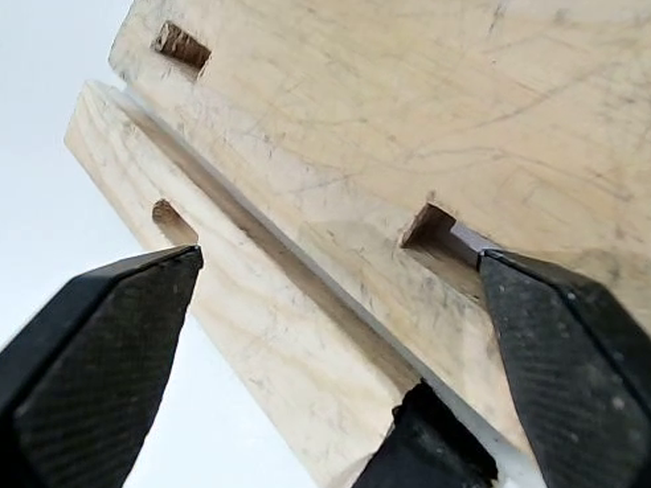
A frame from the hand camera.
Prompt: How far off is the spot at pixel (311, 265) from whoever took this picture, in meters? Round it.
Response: Approximately 0.14 meters.

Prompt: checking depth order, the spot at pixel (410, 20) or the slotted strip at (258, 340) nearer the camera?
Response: The spot at pixel (410, 20).

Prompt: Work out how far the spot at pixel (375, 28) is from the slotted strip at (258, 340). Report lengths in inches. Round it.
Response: Approximately 4 inches.

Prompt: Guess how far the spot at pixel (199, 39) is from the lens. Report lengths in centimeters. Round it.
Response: Approximately 15 centimeters.

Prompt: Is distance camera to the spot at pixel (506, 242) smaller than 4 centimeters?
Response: No.

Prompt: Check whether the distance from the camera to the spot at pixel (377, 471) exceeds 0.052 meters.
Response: Yes.

